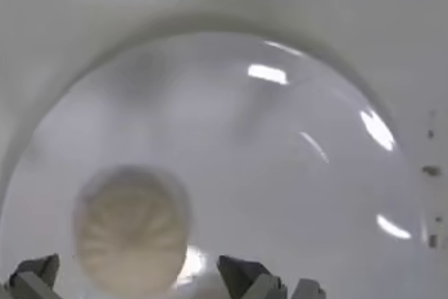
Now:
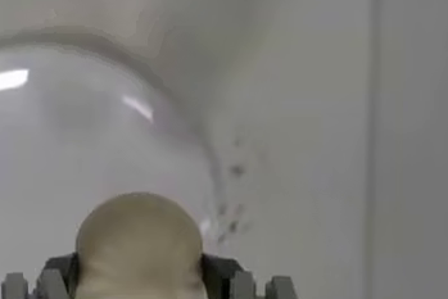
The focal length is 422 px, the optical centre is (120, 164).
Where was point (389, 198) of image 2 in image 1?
out of view
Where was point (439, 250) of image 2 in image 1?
out of view
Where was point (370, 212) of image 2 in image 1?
out of view
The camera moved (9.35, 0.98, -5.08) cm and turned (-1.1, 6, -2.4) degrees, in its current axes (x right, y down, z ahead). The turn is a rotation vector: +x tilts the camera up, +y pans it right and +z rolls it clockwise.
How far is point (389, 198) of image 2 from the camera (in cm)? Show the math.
In image 1: out of view, so can't triangulate
Depth ~ 41.8 cm
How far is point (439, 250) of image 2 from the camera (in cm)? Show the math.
In image 1: out of view, so can't triangulate
Depth ~ 42.4 cm
